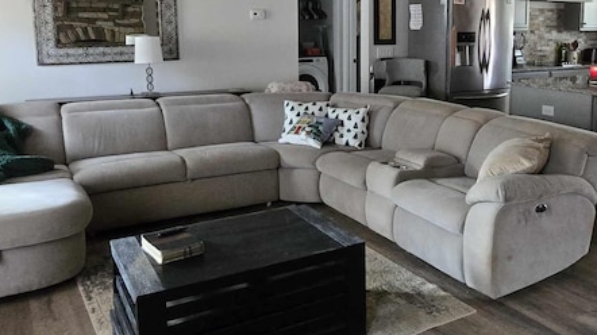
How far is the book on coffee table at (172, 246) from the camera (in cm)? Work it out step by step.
Edge pixels: (143, 250), (202, 240)
Real size ≈ 26.5 cm
Size in the image = √((202 - 143)² + (250 - 240)²) = 60 px
Focal length ≈ 590 px
Depth = focal length × real size / size in the image = 590 × 26.5 / 60 = 260.6 cm
